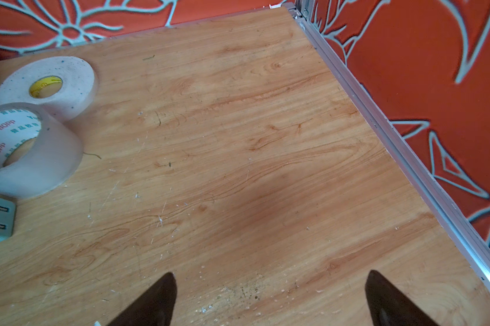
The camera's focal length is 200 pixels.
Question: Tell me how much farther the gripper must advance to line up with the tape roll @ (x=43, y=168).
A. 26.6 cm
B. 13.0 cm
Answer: B.

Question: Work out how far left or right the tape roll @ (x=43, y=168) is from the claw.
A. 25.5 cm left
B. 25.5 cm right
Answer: A.

